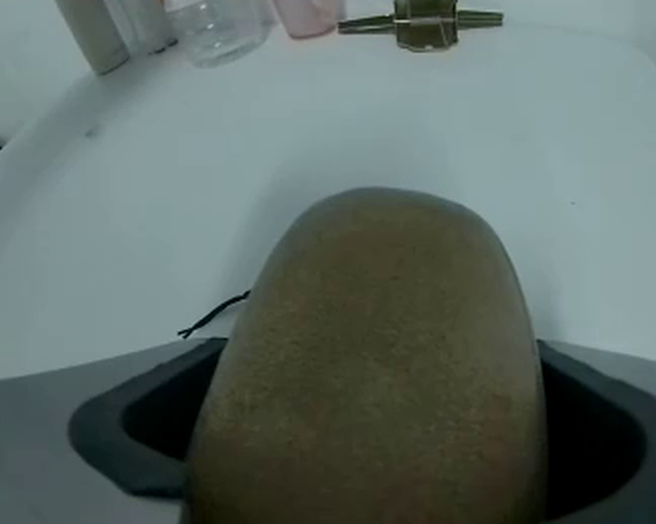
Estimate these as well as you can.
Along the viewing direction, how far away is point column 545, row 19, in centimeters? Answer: Approximately 20.7 cm.
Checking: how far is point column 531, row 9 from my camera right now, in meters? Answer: Approximately 0.205 m.
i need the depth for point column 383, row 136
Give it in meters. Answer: Approximately 0.193 m.
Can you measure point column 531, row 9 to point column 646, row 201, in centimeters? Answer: Approximately 24.6 cm.
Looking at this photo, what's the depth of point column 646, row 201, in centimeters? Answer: Approximately 12.5 cm.
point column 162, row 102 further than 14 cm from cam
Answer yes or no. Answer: Yes.
